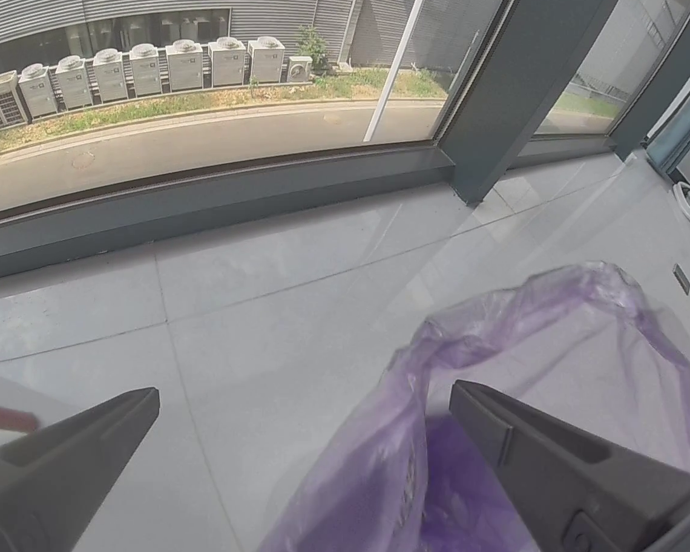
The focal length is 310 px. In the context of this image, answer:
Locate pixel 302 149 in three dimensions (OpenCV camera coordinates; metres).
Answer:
(-0.073, -0.227, 0.534)

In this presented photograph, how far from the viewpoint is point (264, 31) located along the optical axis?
12.86 inches

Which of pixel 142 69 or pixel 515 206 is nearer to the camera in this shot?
pixel 142 69

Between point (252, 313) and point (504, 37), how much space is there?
0.642 meters

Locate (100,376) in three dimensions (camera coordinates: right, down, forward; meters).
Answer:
(-0.296, 0.136, 0.315)

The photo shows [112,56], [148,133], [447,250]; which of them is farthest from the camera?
[447,250]

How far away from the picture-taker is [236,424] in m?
0.348

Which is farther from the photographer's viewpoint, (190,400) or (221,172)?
(221,172)

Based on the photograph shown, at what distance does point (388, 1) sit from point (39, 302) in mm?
675

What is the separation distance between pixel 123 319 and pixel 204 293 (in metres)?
0.119

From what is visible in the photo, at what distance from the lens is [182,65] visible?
310 mm

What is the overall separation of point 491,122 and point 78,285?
2.522ft

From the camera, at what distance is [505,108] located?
1.692 ft

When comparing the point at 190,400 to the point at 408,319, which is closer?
the point at 190,400

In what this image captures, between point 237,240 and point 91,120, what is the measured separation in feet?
0.914

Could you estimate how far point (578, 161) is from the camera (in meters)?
1.073

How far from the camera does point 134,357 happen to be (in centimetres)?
34.1

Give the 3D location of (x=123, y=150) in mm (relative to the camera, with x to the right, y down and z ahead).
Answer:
(-318, -177, 359)

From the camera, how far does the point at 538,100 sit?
46.0cm

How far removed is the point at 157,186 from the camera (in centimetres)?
41.2

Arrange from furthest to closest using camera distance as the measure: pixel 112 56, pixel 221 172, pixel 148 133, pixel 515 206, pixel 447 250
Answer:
pixel 515 206, pixel 447 250, pixel 221 172, pixel 148 133, pixel 112 56

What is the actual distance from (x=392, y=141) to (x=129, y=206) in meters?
0.518

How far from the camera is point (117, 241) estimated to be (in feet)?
1.249
